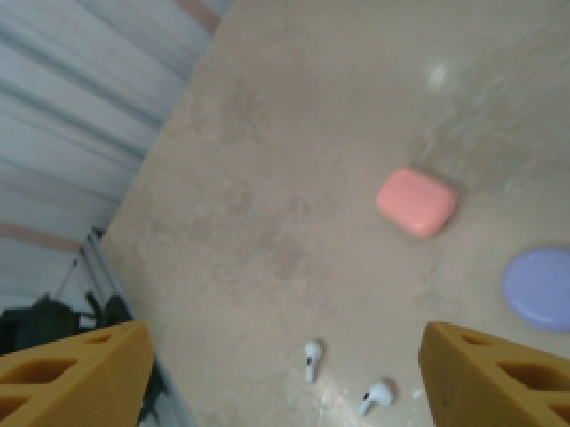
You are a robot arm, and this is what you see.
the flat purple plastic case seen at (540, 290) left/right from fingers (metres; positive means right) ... 0.151
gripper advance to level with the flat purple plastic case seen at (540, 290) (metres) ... 0.097
